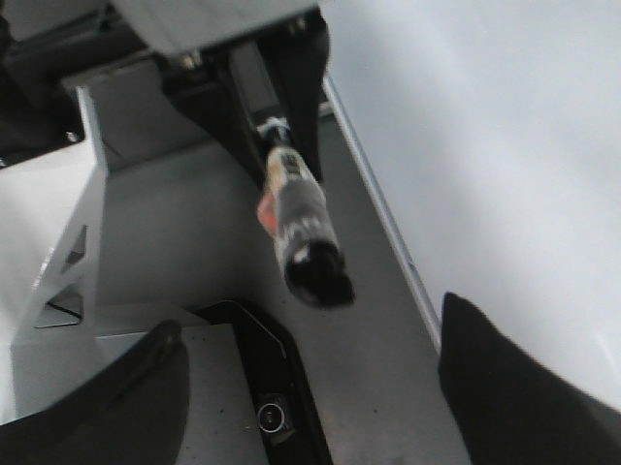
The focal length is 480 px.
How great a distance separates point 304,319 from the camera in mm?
1123

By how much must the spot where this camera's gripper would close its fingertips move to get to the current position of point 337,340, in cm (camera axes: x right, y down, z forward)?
(6.6, 24.1, 97.7)

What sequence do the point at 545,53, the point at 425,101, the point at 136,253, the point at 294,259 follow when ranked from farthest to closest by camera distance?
the point at 136,253 → the point at 425,101 → the point at 545,53 → the point at 294,259

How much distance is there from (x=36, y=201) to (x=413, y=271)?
361 mm

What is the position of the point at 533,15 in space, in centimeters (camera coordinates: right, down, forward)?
(15.1, -13.8, 32.2)

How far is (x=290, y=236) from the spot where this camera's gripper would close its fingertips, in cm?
4.0

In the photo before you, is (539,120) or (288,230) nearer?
(288,230)

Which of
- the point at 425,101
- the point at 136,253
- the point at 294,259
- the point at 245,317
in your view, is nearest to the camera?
the point at 294,259

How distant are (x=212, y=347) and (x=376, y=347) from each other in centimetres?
40.8

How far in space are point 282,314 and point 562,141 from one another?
894 millimetres

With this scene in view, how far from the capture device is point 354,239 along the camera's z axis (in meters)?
1.173

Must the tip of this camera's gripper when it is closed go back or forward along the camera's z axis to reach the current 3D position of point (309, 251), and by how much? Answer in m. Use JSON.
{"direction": "forward", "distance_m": 0.022}

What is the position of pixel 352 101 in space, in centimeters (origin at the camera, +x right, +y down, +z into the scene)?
(4.8, -12.7, 50.7)

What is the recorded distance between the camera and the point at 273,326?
107.0cm

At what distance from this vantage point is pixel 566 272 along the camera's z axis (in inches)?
12.60

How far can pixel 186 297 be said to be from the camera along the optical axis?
1187 millimetres

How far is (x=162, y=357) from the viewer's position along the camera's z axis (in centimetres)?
9.6

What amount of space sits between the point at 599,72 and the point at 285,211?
24.1 centimetres

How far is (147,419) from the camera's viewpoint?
0.292ft

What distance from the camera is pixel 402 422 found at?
101.7 cm

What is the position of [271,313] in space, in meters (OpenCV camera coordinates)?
(-0.086, 0.220, 1.140)

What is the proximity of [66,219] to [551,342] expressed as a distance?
1.373 feet

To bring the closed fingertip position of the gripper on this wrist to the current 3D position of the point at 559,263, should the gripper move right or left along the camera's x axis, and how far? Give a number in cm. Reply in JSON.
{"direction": "right", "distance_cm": 16.6}

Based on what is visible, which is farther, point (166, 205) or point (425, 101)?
point (166, 205)

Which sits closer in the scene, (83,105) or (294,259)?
(294,259)

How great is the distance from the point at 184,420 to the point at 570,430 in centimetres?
7.8

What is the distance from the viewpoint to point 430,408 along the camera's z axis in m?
1.017
